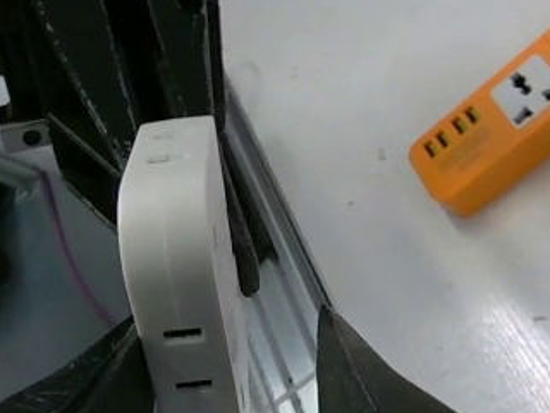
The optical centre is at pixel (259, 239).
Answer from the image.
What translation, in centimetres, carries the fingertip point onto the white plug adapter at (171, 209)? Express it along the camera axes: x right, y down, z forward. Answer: (-1.0, -2.4, -2.8)
